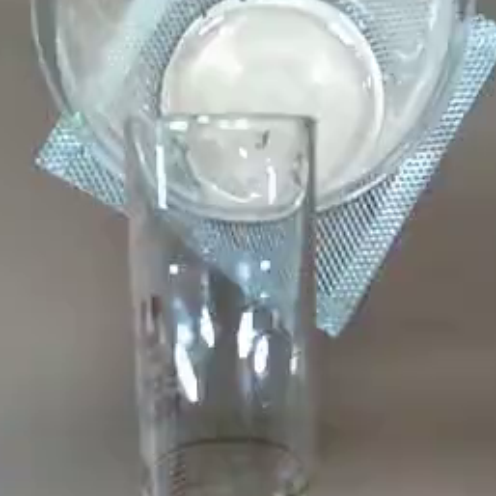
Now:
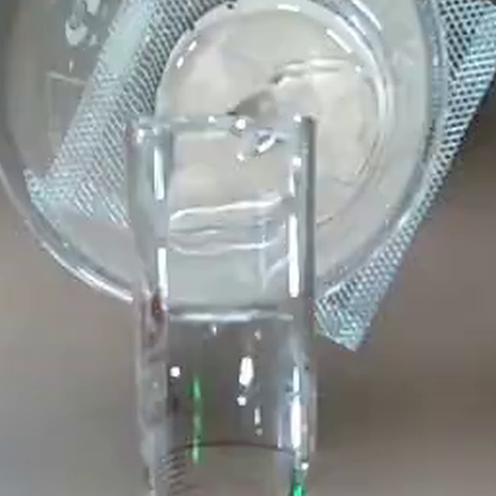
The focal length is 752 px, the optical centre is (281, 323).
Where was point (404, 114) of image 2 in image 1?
[399, 114]
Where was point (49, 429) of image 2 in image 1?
[4, 434]
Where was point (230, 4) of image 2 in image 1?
out of view
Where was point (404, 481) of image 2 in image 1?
out of view
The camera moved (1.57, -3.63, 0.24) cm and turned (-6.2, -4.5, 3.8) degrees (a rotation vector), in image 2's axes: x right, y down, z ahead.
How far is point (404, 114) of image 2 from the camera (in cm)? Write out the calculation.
In image 1: (399, 114)
Lens distortion: small
With the camera's turn undone = (399, 114) rotated by (6.2, 4.5, -3.8) degrees = (448, 9)
Disparity in y = 9 - 114 = -105 px
Pixels from centre = 9 - 323 = -314 px
Depth = (focal length × move down - pixels from centre × move ahead) / disparity = (752 × (-3.63) - (-314) × 0.24) / (-105) = (-2729.76 - (-75.36)) / (-105) = -2654.4 / (-105) = 25.3 cm
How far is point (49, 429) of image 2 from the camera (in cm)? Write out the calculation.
In image 1: (4, 434)
Lens distortion: small
With the camera's turn undone = (4, 434) rotated by (6.2, 4.5, -3.8) degrees = (77, 366)
Disparity in y = 366 - 429 = -63 px
Pixels from centre = 366 - 323 = 43 px
Depth = (focal length × move down - pixels from centre × move ahead) / disparity = (752 × (-3.63) - 43 × 0.24) / (-63) = (-2729.76 - 10.32) / (-63) = -2740.08 / (-63) = 43.5 cm
